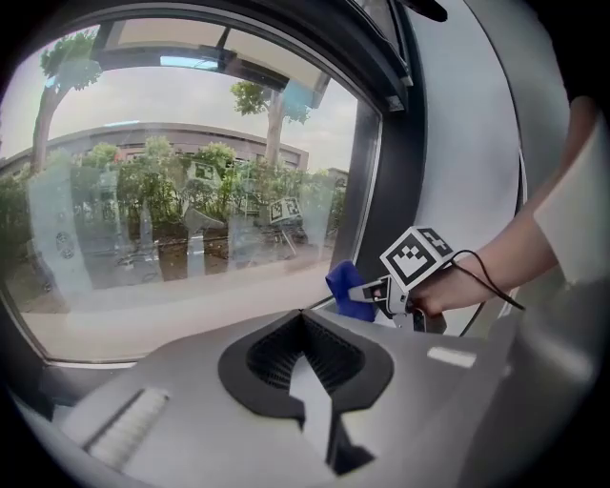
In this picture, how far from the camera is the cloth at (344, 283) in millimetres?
It's roughly 289 mm from the lens.
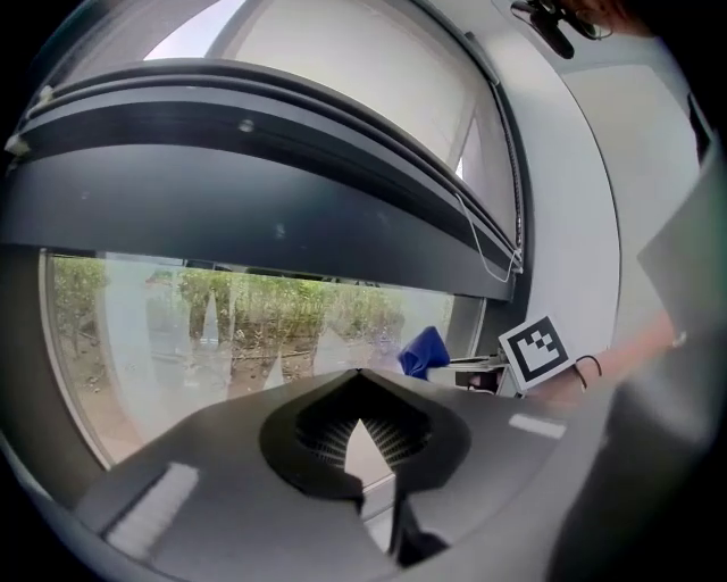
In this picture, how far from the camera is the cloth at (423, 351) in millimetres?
It's roughly 238 mm from the lens.
